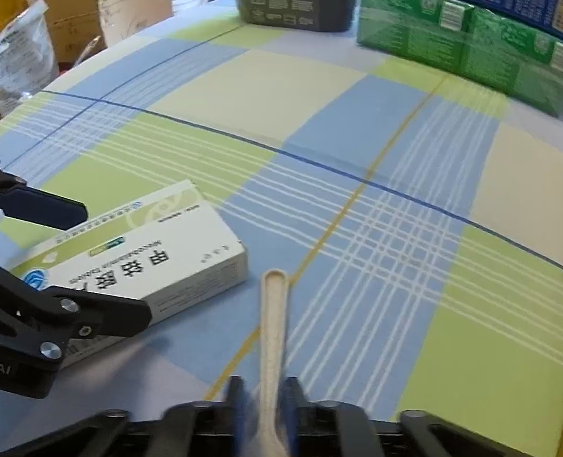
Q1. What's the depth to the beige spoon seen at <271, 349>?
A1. 175 millimetres or so.

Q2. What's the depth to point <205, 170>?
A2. 277 millimetres or so.

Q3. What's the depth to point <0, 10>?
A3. 1017 millimetres or so.

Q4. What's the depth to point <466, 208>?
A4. 251 millimetres or so.

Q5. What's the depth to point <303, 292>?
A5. 203 millimetres or so.

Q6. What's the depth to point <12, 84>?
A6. 891 millimetres or so.

